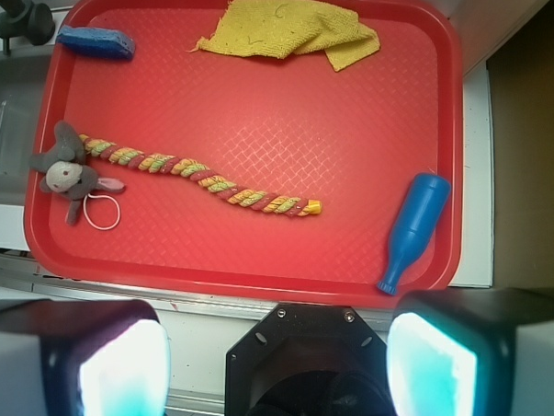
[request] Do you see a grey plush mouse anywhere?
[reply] yes
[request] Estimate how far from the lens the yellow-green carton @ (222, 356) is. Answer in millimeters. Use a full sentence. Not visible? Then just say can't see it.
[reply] can't see it
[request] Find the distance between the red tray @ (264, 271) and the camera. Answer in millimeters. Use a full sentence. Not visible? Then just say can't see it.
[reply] The camera's distance to the red tray @ (264, 271) comes out to 283 mm.
